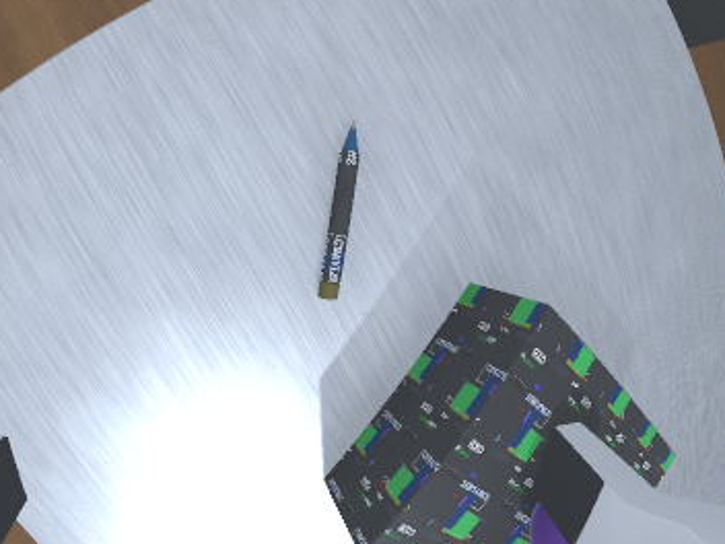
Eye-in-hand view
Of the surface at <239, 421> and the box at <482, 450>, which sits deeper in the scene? The surface at <239, 421>
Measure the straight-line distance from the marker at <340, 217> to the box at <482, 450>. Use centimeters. 14.0cm
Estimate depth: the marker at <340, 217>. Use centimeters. 24.9cm
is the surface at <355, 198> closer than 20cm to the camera No
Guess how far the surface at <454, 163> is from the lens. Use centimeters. 28.1cm
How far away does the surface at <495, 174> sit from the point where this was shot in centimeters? 29.2cm
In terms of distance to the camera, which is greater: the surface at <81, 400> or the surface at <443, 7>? The surface at <443, 7>
